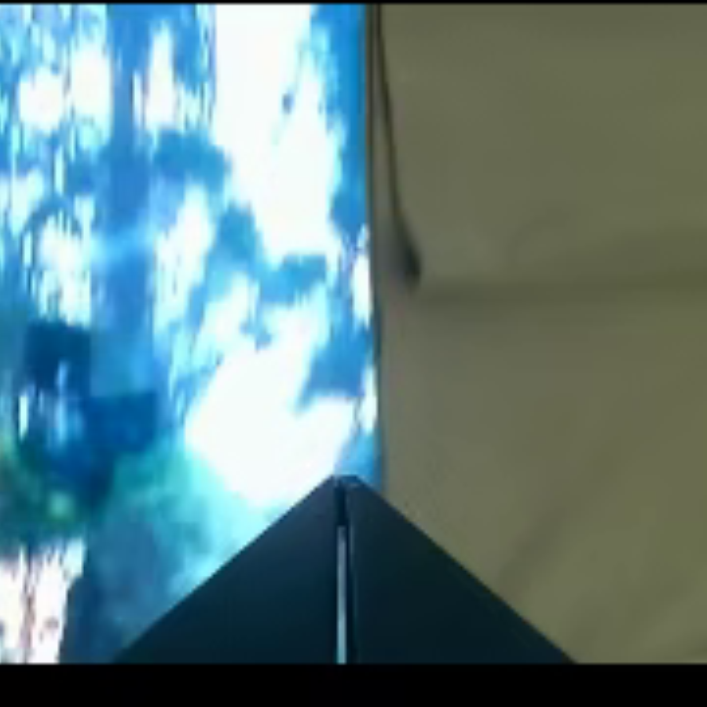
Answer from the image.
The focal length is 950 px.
When the surface at (1, 331) and the surface at (622, 375) are compared by distance to the camera, the closer is the surface at (1, 331).
When the surface at (96, 449) and the surface at (657, 72) are compared by distance to the camera, the closer is the surface at (96, 449).
The real-world distance between the surface at (1, 331) and the surface at (139, 551) is approximately 0.097 meters.
Measured point to point, the surface at (276, 280) and the surface at (622, 375) are 0.156 meters apart.
The distance between the lens and the surface at (139, 551) is 0.356 meters.
